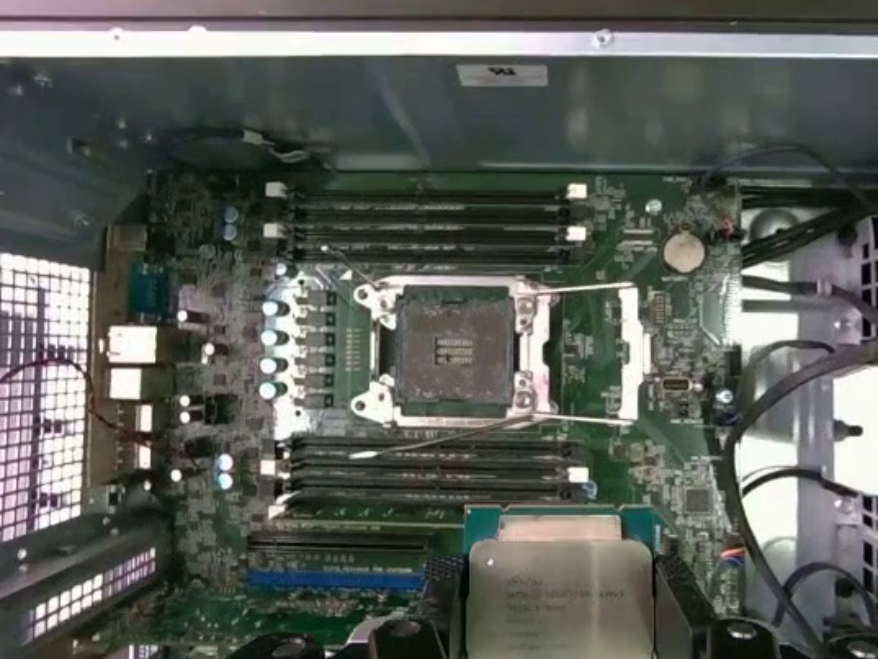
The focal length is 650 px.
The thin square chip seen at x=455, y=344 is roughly 5.8 centimetres across.
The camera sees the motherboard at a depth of 32.5 centimetres.
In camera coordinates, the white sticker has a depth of 21.9 centimetres.
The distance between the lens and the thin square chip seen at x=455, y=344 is 32.4 centimetres.
